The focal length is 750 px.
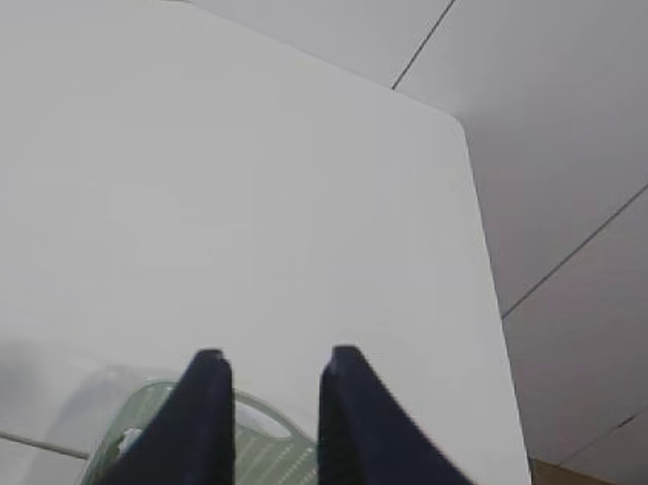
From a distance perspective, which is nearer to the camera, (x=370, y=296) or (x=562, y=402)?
(x=370, y=296)

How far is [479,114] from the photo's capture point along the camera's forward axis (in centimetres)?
101.2

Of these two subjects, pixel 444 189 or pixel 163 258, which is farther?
pixel 444 189

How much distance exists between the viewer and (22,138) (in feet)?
2.130

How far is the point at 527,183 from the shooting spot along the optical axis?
110.0cm

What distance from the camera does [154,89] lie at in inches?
30.42

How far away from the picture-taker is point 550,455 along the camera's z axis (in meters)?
1.645

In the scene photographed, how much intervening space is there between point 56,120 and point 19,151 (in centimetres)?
5.7

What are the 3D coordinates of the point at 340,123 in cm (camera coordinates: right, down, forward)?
(1.9, -14.0, 88.2)

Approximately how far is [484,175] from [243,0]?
0.427m

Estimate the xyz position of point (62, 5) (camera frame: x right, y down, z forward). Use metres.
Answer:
(-0.282, -0.256, 0.792)

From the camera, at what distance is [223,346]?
1.992ft

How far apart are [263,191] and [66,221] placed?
205 millimetres

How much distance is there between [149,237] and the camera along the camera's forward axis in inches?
25.33

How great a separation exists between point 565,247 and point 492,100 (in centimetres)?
31.5

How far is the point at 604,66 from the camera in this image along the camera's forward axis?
0.956m

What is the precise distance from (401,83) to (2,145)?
0.527 m

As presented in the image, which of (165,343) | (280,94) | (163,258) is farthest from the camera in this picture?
(280,94)

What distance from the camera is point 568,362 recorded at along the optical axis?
1407mm

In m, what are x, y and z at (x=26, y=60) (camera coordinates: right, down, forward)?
(-0.289, -0.177, 0.715)

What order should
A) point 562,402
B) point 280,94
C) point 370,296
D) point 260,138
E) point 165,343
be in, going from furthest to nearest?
point 562,402
point 280,94
point 260,138
point 370,296
point 165,343

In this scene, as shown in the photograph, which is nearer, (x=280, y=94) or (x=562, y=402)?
(x=280, y=94)

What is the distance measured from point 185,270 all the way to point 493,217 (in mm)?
637
